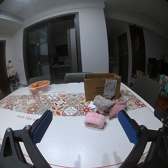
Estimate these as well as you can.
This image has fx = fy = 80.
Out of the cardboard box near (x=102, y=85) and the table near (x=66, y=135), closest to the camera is the table.
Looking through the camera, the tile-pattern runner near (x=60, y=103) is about 51.8 centimetres away.
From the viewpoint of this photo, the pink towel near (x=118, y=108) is 35.2 centimetres away.
